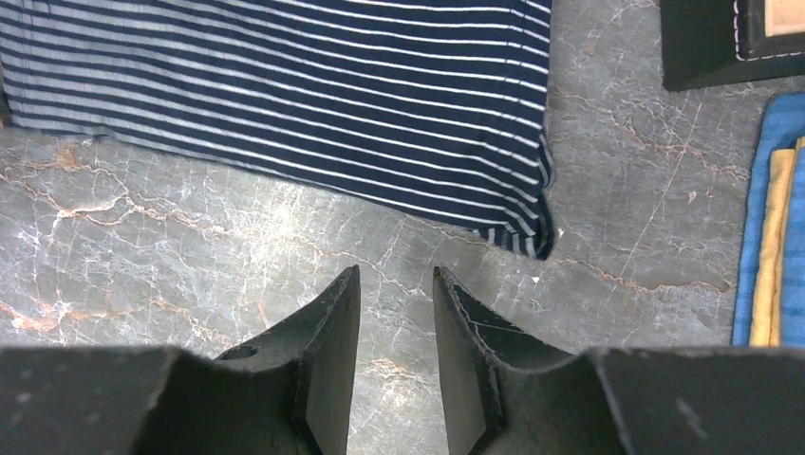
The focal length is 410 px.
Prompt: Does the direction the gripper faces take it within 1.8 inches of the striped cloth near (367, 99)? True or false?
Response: True.

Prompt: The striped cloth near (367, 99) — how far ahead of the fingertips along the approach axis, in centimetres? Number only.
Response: 7.9

